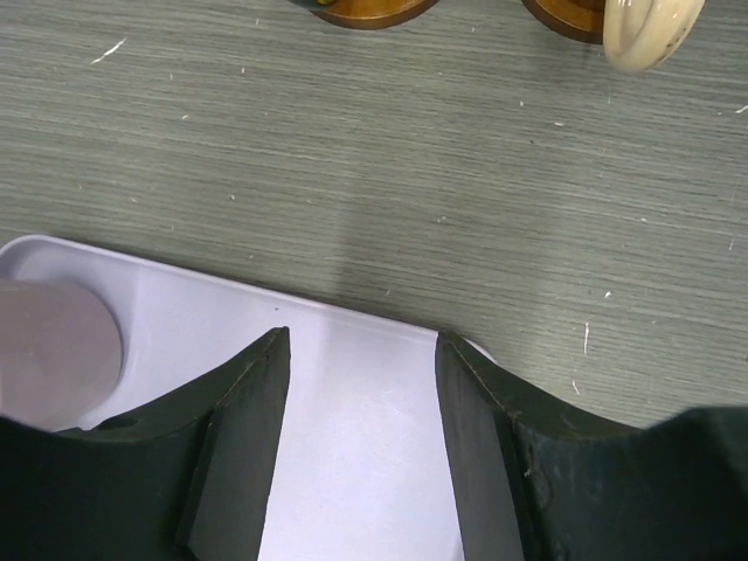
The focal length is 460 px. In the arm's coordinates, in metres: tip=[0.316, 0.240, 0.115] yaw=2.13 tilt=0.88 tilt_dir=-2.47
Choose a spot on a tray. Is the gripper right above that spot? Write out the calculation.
Tray: at (362, 482)
Going straight down, the gripper lands at: (389, 319)
Gap right in the picture: about -0.016 m
Gap up in the picture: about -0.091 m
Picture right, in the arm's axes = (cos(yaw), sin(yaw)) = (cos(2.13), sin(2.13)) = (-0.531, 0.848)
Picture up, in the arm's axes = (-sin(yaw), cos(yaw)) = (-0.848, -0.531)
Move = gap right * picture right + gap up * picture up = -0.016 * (-0.531, 0.848) + (-0.091) * (-0.848, -0.531) = (0.086, 0.035) m
Target = tip + move = (0.316, 0.240) + (0.086, 0.035) = (0.402, 0.275) m
Length of the move = sqrt(0.086^2 + 0.035^2) = 0.093 m
Lined up (within 0.02 m)? 0.093 >= 0.02, so no
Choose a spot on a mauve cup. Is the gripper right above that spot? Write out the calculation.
Mauve cup: at (61, 344)
Going straight down, the gripper lands at: (389, 319)
Gap right in the picture: about -0.160 m
Gap up in the picture: about -0.011 m
Picture right, in the arm's axes = (cos(yaw), sin(yaw)) = (cos(2.13), sin(2.13)) = (-0.531, 0.848)
Picture up, in the arm's axes = (-sin(yaw), cos(yaw)) = (-0.848, -0.531)
Move = gap right * picture right + gap up * picture up = -0.160 * (-0.531, 0.848) + (-0.011) * (-0.848, -0.531) = (0.094, -0.130) m
Target = tip + move = (0.316, 0.240) + (0.094, -0.130) = (0.410, 0.110) m
Length of the move = sqrt(0.094^2 + (-0.130)^2) = 0.160 m
Lined up (within 0.02 m)? 0.160 >= 0.02, so no
